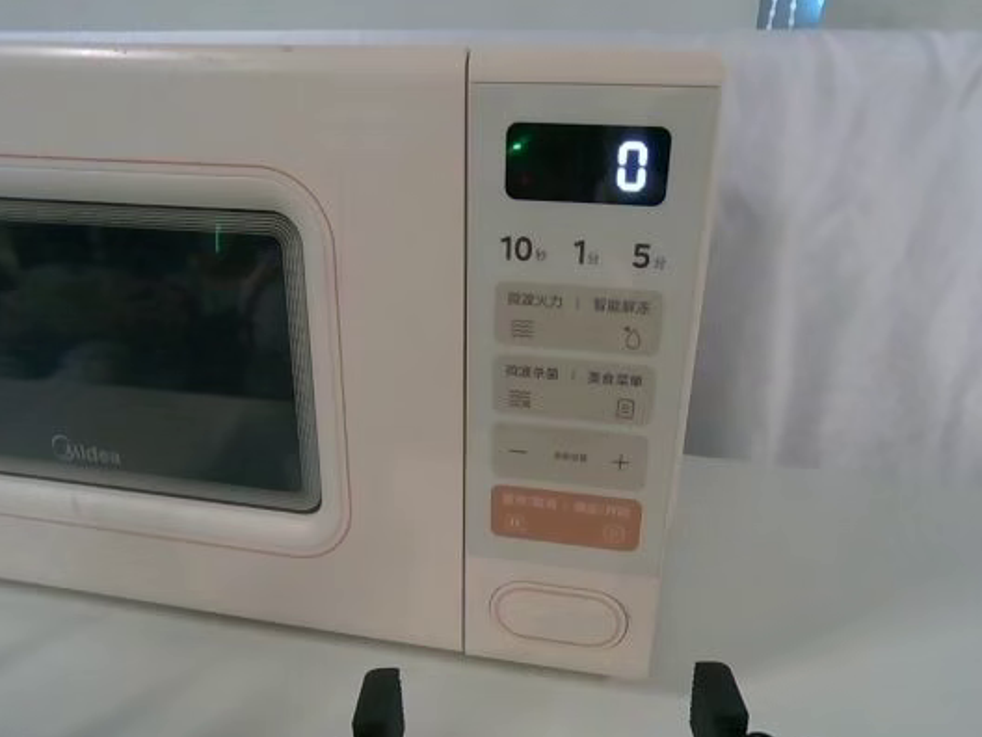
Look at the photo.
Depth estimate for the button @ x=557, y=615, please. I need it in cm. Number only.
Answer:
30.5
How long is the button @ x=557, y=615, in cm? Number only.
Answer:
5.6
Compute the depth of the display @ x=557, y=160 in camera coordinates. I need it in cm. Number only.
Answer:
23.7
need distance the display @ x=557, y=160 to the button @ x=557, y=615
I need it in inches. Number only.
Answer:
6.9
